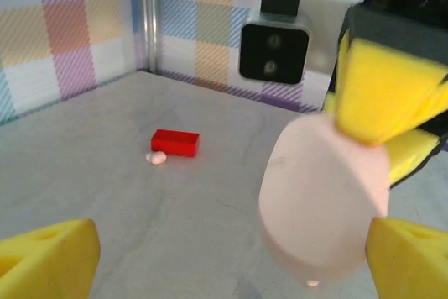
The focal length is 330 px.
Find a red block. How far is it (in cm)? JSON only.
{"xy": [175, 143], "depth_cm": 45.6}
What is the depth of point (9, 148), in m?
0.458
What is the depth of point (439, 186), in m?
0.439
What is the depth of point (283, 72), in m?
0.204
